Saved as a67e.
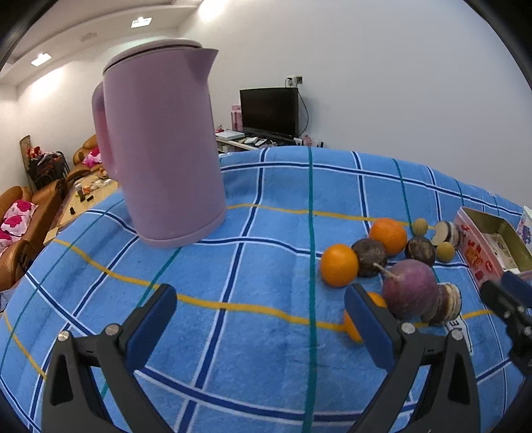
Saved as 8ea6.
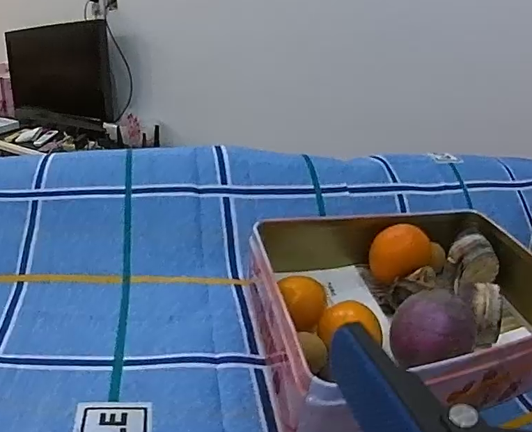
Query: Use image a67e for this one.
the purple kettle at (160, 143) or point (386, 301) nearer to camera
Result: Point (386, 301).
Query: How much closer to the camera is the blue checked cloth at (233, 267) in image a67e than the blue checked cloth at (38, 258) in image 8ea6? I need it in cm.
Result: 9.2 cm.
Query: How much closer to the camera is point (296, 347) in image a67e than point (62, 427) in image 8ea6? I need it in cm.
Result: 4.3 cm.
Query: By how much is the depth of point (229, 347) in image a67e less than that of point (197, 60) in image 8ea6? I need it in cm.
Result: 138.6 cm.
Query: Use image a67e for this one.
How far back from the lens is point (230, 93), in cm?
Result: Approximately 215.8 cm.
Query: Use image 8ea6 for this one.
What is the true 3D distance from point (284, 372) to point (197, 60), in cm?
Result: Approximately 149.7 cm.
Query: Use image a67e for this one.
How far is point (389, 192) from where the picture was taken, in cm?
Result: Approximately 26.6 cm.
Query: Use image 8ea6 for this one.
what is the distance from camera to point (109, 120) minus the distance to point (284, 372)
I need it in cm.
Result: Approximately 145.2 cm.
